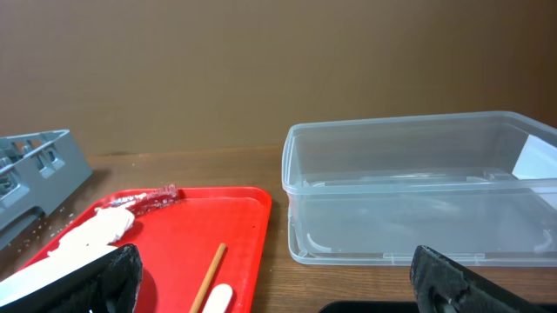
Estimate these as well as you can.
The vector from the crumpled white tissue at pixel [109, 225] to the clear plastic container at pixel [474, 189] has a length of 17.0 inches.
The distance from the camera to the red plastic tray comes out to 14.7 inches.
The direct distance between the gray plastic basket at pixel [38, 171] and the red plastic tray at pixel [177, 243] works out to 10.4 inches.
